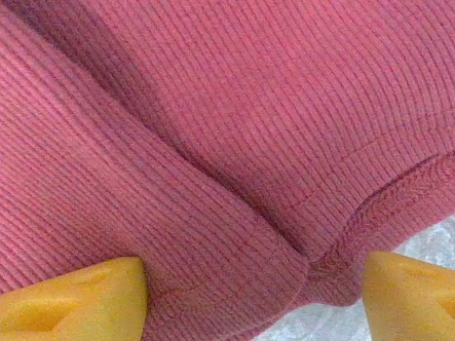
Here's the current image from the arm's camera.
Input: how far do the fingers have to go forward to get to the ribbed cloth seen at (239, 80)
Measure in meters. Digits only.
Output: 0.014
